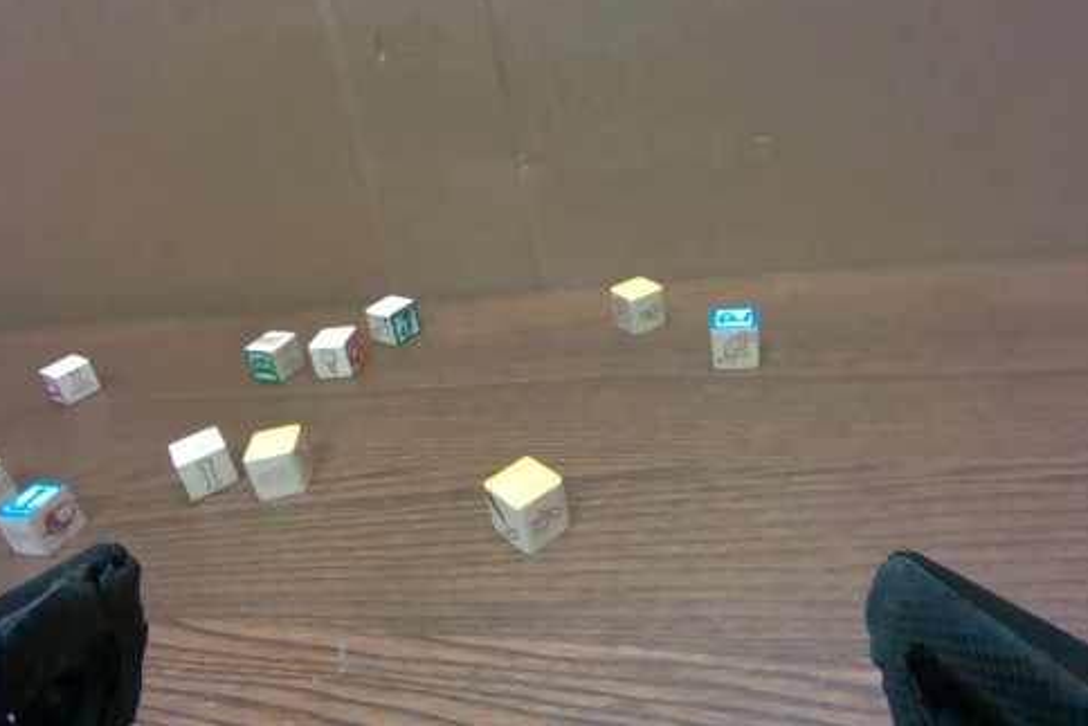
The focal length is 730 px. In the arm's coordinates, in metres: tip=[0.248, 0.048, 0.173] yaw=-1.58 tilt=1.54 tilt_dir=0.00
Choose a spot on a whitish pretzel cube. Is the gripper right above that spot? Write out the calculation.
Whitish pretzel cube: at (524, 486)
Going straight down, the gripper lands: below the image
Error right in the image ≈ -0.028 m
Error up in the image ≈ 0.216 m
Image right, in the arm's axes = (cos(yaw), sin(yaw)) = (cos(-1.58), sin(-1.58)) = (-0.009, -1.000)
Image up, in the arm's axes = (-sin(yaw), cos(yaw)) = (1.000, -0.009)
Move = error right × image right + error up × image up = -0.028 × (-0.009, -1.000) + 0.216 × (1.000, -0.009) = (0.216, 0.026) m
New position = tip + move = (0.248, 0.048) + (0.216, 0.026) = (0.464, 0.074) m
Distance to move = √(0.216² + 0.026²) = 0.218 m
Lined up (within 0.02 m)? 0.218 ≥ 0.02, so no
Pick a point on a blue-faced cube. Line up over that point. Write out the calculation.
Blue-faced cube: at (736, 320)
Going straight down, the gripper lands: below the image
Error right in the image ≈ 0.108 m
Error up in the image ≈ 0.350 m
Image right, in the arm's axes = (cos(yaw), sin(yaw)) = (cos(-1.58), sin(-1.58)) = (-0.009, -1.000)
Image up, in the arm's axes = (-sin(yaw), cos(yaw)) = (1.000, -0.009)
Move = error right × image right + error up × image up = 0.108 × (-0.009, -1.000) + 0.350 × (1.000, -0.009) = (0.349, -0.111) m
New position = tip + move = (0.248, 0.048) + (0.349, -0.111) = (0.597, -0.063) m
Distance to move = √(0.349² + (-0.111)²) = 0.366 m
Already lined up (within 0.02 m)? 0.366 ≥ 0.02, so no
